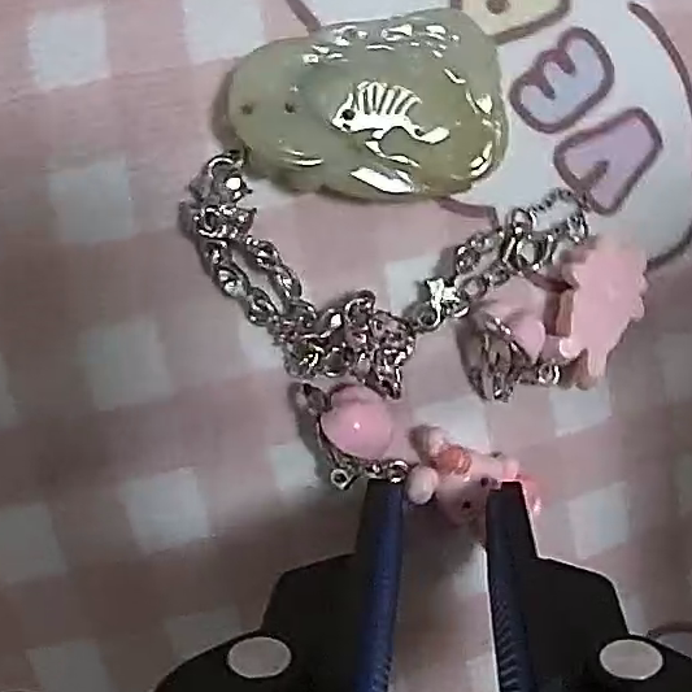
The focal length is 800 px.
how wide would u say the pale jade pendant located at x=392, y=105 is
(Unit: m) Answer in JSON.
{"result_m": 0.027}
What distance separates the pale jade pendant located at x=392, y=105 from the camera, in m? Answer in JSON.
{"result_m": 0.116}
